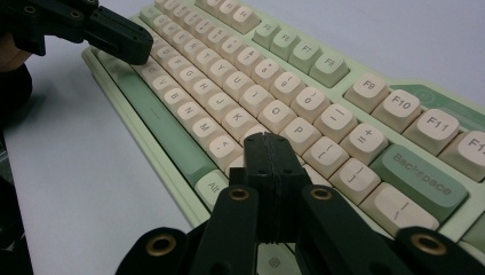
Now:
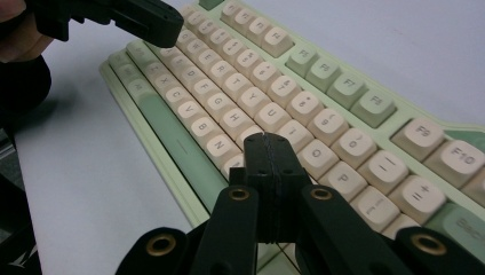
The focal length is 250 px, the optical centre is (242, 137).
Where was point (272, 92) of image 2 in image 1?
[239, 62]
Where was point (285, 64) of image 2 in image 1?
[252, 39]
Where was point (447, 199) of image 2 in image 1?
[388, 141]
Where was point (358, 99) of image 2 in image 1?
[314, 62]
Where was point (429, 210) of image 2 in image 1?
[371, 150]
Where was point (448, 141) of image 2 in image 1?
[391, 92]
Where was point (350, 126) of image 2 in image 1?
[308, 87]
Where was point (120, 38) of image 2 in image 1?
hidden
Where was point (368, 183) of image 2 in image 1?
[322, 135]
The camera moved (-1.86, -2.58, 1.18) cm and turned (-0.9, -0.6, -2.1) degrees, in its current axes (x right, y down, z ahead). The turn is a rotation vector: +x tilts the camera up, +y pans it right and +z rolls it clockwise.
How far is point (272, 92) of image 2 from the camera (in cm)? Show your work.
Same point in image 1: (239, 62)
Lens distortion: small
With the camera's turn undone = (239, 62) rotated by (0.9, 0.6, 2.1) degrees = (244, 58)
Shift in y = 58 − 92 = -34 px
Pixels from centre = 58 − 137 = -79 px
Depth = (focal length × move down − pixels from centre × move ahead) / shift = (250 × (-2.58) − (-79) × 1.18) / (-34) = (-645 − (-93.22)) / (-34) = -551.78 / (-34) = 16.2 cm
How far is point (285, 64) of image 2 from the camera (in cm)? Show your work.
Same point in image 1: (252, 39)
Lens distortion: small
With the camera's turn undone = (252, 39) rotated by (0.9, 0.6, 2.1) degrees = (258, 35)
Shift in y = 35 − 64 = -29 px
Pixels from centre = 35 − 137 = -102 px
Depth = (focal length × move down − pixels from centre × move ahead) / shift = (250 × (-2.58) − (-102) × 1.18) / (-29) = (-645 − (-120.36)) / (-29) = -524.64 / (-29) = 18.1 cm
